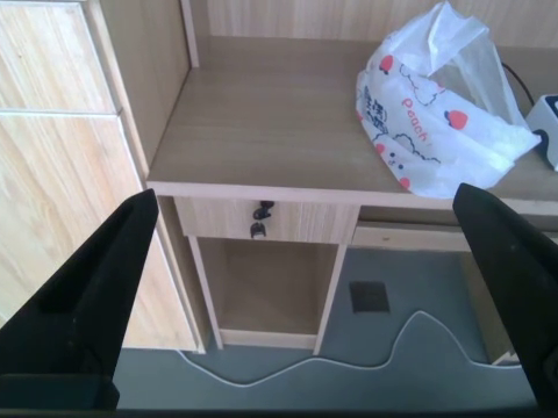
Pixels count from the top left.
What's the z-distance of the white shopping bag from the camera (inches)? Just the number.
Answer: 18.8
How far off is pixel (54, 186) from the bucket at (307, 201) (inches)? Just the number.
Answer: No bucket in this image
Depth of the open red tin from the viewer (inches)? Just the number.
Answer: Not in frame
